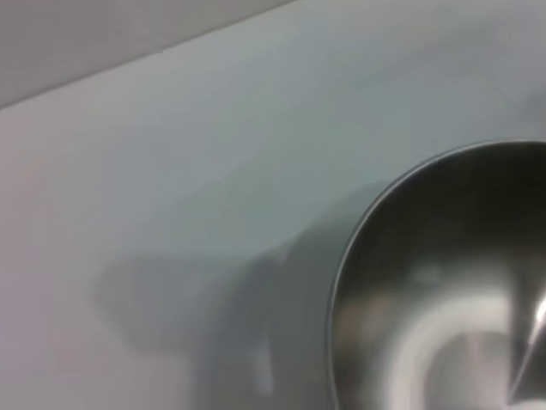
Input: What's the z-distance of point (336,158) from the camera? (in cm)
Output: 34.6 centimeters
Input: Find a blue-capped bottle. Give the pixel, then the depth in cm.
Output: No blue-capped bottle in view, so I can't say.
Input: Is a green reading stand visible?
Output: no
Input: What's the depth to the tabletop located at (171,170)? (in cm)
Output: 33.4 centimeters
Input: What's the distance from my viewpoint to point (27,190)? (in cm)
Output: 32.2 centimeters
